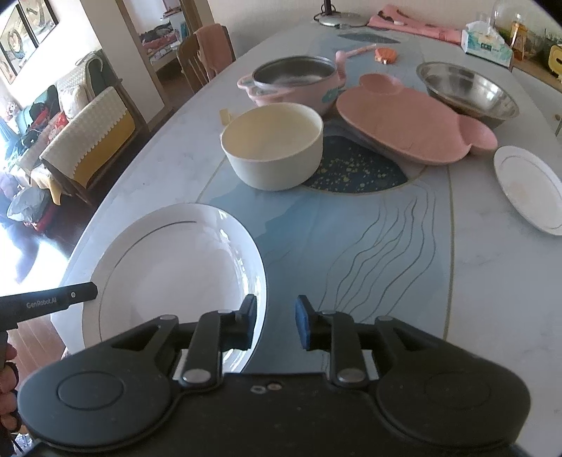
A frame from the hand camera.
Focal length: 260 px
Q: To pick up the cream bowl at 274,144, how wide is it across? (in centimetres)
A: 9.9 cm.
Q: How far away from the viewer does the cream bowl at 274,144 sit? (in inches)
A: 12.3 in.
